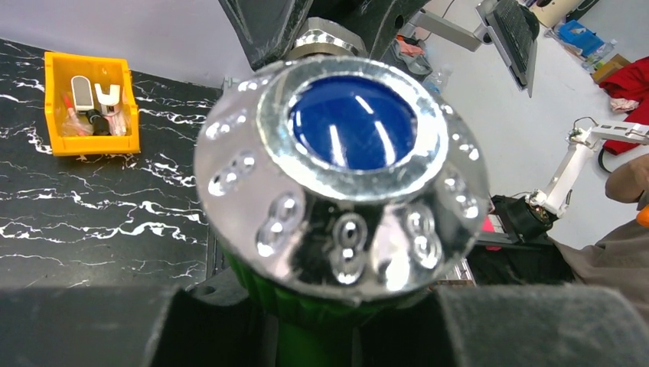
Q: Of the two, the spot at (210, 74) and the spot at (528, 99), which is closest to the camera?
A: spot at (210, 74)
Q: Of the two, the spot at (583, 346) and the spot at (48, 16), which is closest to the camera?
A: spot at (583, 346)
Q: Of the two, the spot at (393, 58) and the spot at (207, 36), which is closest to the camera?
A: spot at (207, 36)
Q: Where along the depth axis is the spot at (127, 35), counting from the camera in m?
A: 0.681
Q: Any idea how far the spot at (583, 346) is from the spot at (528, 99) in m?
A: 2.674
